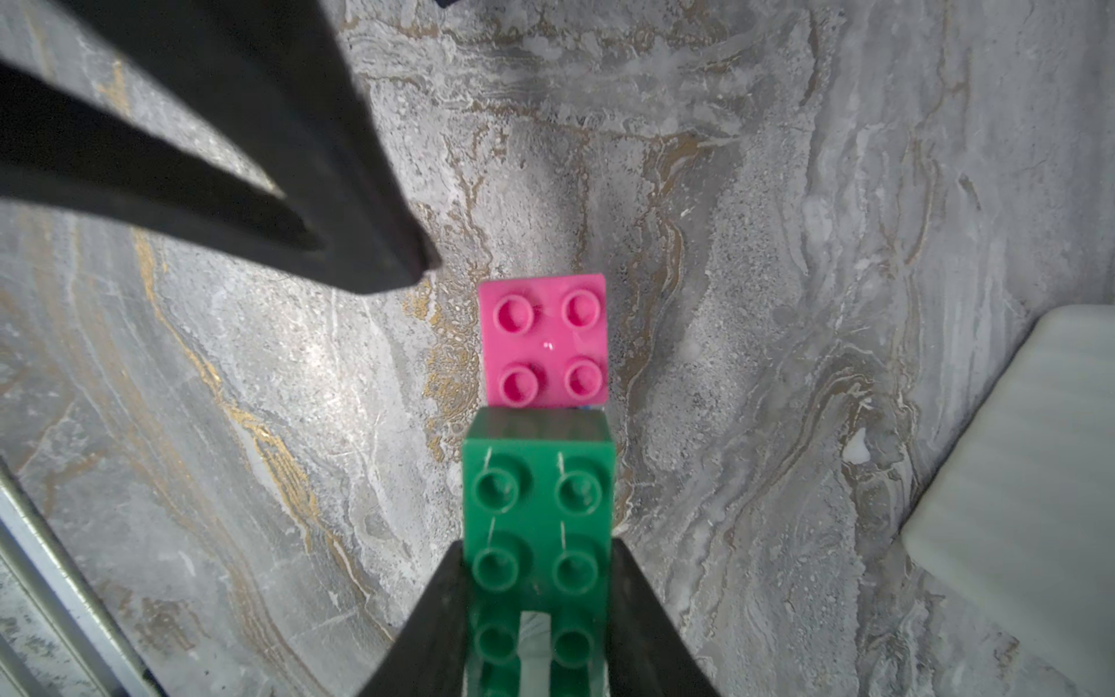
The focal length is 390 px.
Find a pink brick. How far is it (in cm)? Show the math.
Position in the image: (542, 340)
Edges: (481, 345), (607, 340)
Apparent size = sqrt((607 - 481)^2 + (345 - 340)^2) = 126 px
Actual size: about 2.9 cm
Distance from the camera = focal length * actual size / apparent size = 390 * 2.9 / 126 = 9.0 cm
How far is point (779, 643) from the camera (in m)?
0.261
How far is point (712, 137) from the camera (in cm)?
19.4
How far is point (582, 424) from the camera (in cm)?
8.5
